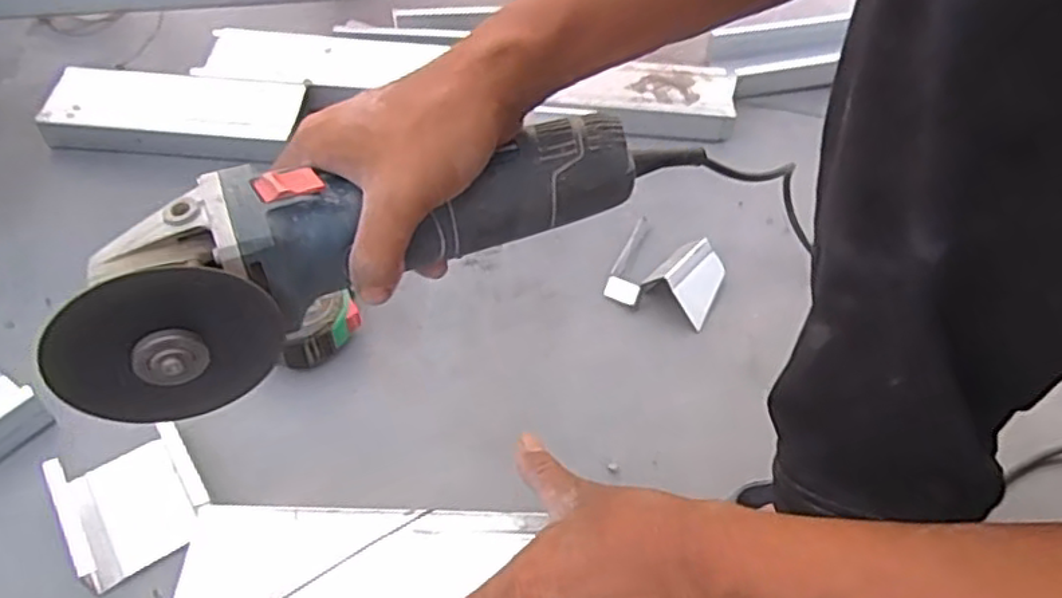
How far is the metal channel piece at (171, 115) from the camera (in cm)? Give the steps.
Edges: (41, 106), (296, 124)
Real size ≈ 23.3 cm
Size in the image = √((296 − 41)² + (124 − 106)²) = 256 px
Focal length ≈ 760 px
Depth = focal length × real size ÷ size in the image = 760 × 23.3 ÷ 256 = 69.2 cm
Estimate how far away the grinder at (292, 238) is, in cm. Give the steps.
Edges: (49, 392), (600, 113)
Real size ≈ 30.9 cm
Size in the image = √((600 − 49)² + (392 − 113)²) = 618 px
Depth = focal length × real size ÷ size in the image = 760 × 30.9 ÷ 618 = 38.0 cm
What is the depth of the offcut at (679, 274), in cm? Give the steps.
Edges: (607, 279), (708, 315)
Real size ≈ 8.5 cm
Size in the image = √((708 − 607)² + (315 − 279)²) = 107 px
Depth = focal length × real size ÷ size in the image = 760 × 8.5 ÷ 107 = 60.4 cm
